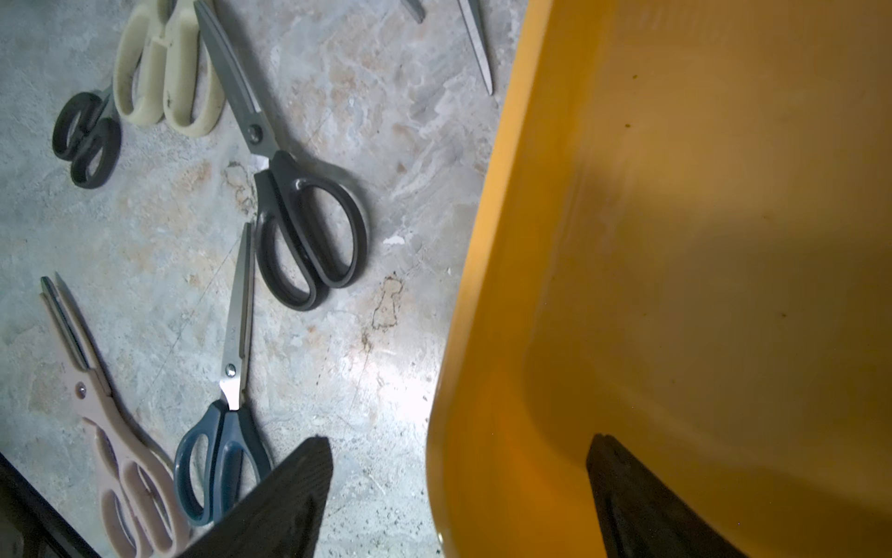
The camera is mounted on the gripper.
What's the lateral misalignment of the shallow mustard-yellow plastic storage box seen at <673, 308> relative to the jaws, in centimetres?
From here, 7.8 centimetres right.
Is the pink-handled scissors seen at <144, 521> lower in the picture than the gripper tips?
Yes.
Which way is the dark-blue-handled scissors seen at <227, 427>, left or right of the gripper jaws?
Should be left.
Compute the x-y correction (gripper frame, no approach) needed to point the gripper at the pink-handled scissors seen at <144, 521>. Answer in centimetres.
The gripper should go 20.6 centimetres left and 14.1 centimetres down.
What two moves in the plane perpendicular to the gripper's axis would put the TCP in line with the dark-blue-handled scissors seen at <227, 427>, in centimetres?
Shift 13.1 centimetres left and 6.5 centimetres down.
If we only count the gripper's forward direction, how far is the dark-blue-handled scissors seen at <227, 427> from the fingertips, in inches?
Around 2.4 inches to go.
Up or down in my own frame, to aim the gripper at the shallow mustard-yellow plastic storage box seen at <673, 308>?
It's up in the gripper's frame.
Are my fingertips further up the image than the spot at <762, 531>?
Yes.
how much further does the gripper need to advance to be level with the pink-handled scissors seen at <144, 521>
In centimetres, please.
Roughly 5.3 centimetres.
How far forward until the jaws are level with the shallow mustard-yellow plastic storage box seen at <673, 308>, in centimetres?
Roughly 3.4 centimetres ahead of the tips.
